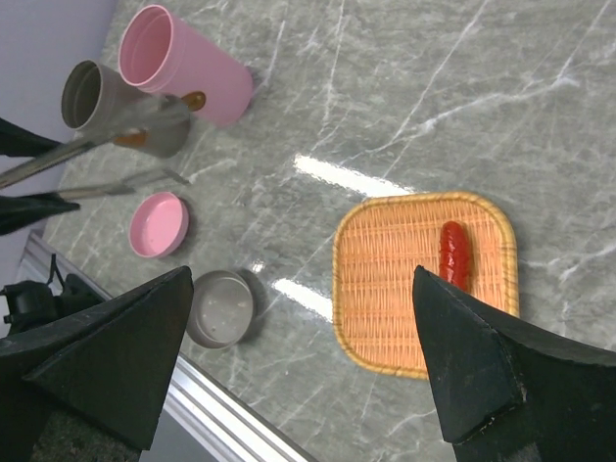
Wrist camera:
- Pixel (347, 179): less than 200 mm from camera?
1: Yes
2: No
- 2
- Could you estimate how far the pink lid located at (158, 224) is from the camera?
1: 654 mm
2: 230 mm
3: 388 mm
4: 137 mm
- 1
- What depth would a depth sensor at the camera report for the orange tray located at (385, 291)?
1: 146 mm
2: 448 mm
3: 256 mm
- 2
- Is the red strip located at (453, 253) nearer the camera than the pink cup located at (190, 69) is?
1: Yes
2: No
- 1
